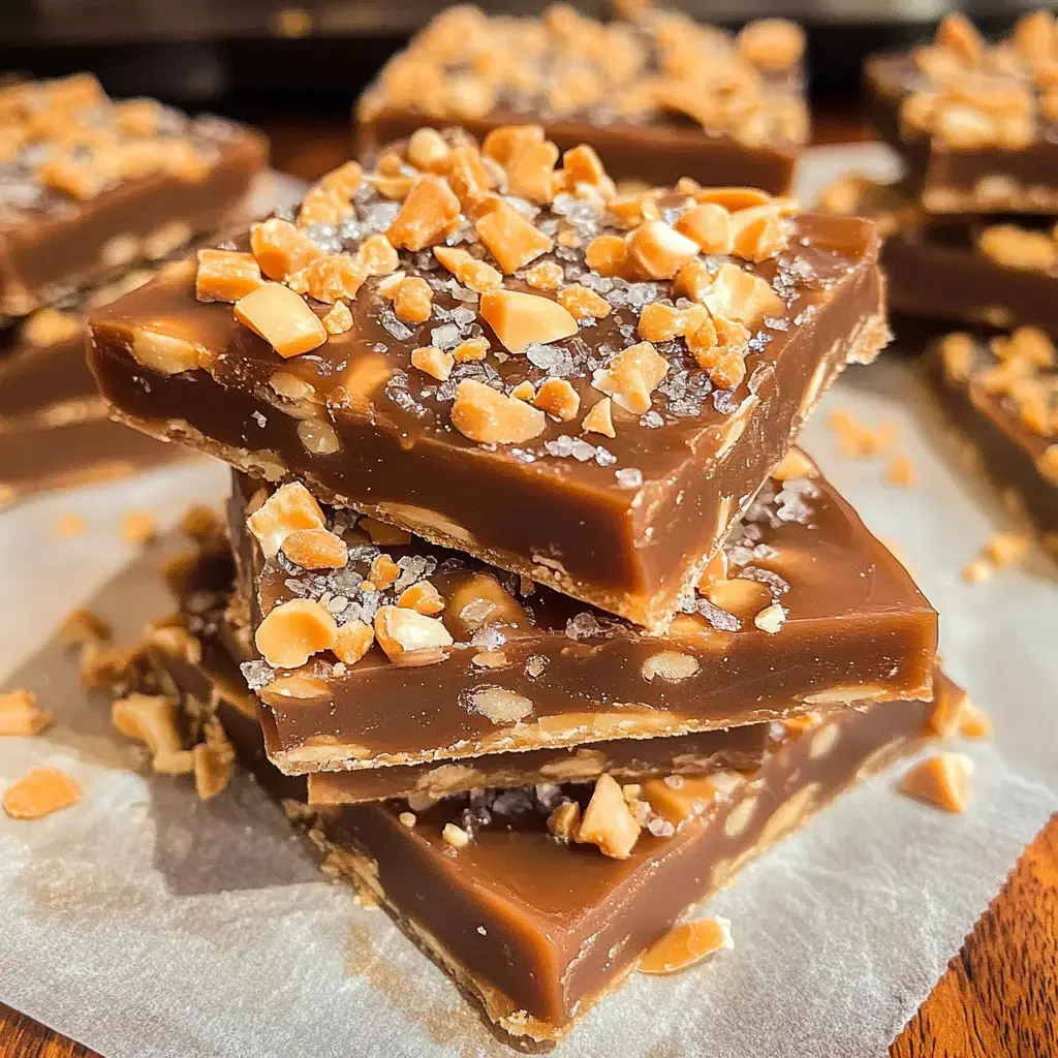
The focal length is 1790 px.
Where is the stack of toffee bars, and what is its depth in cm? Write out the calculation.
Pixel: (528, 542)
Edge pixels: (382, 149), (674, 962)
Apparent size = √((674 - 382)² + (962 - 149)²) = 864 px
Physical size ≈ 7.5 cm
Distance = focal length · physical size / apparent size = 1790 · 7.5 / 864 = 15.5 cm
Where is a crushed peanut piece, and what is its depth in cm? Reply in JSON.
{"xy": [525, 318], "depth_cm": 15.4}
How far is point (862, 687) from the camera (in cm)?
15.8
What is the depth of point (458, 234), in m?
0.17
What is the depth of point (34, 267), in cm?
20.7
